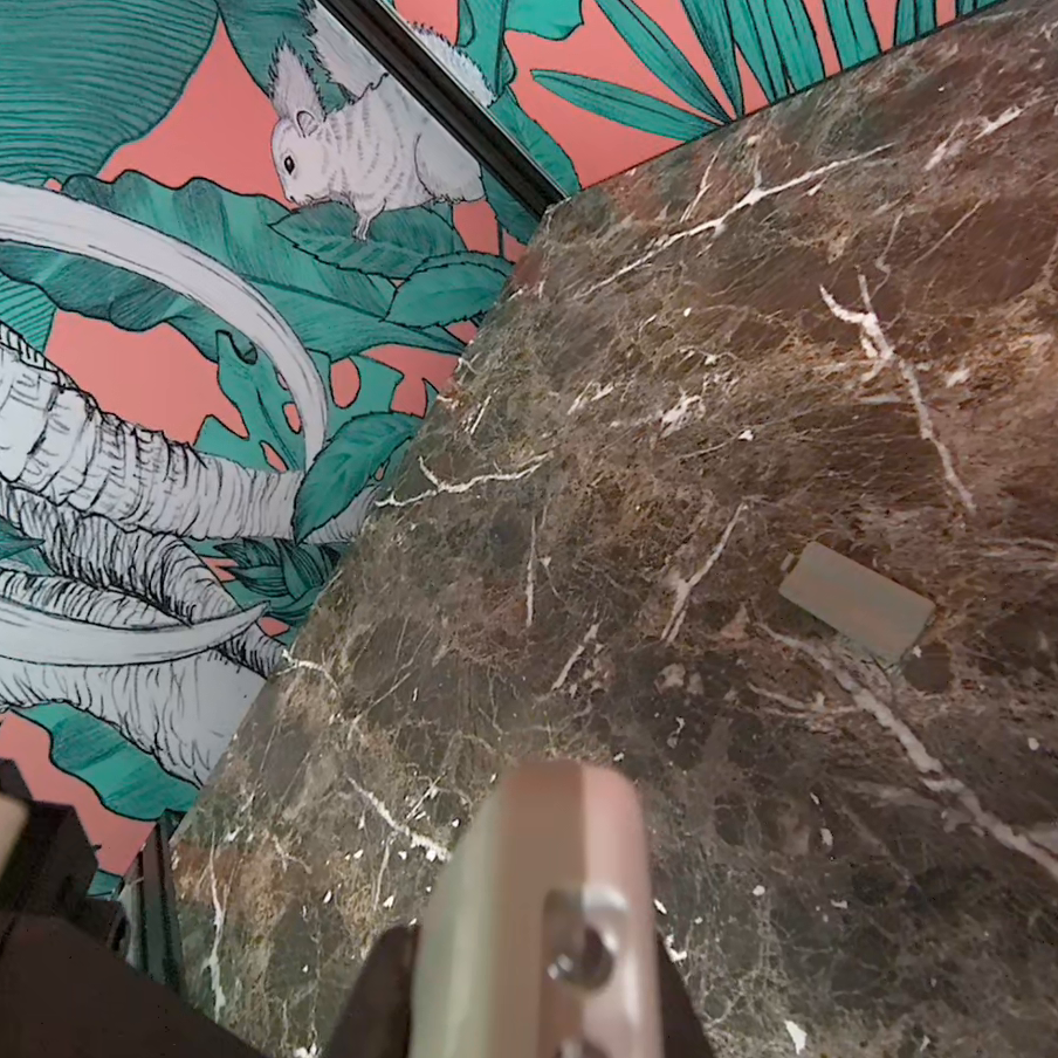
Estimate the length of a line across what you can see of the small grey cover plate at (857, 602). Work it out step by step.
Actual size ≈ 5.1 cm
Edges: (797, 562), (919, 637)
Size in the image = √((919 - 797)² + (637 - 562)²) = 143 px
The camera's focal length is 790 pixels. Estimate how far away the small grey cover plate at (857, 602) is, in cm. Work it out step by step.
Depth = focal length · actual size / size in the image = 790 · 5.1 / 143 = 28.2 cm
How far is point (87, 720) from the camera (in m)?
0.751
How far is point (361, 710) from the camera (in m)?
0.568
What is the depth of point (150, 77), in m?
0.717
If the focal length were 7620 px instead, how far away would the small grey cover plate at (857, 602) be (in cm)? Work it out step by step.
Depth = focal length · actual size / size in the image = 7620 · 5.1 / 143 = 271.8 cm
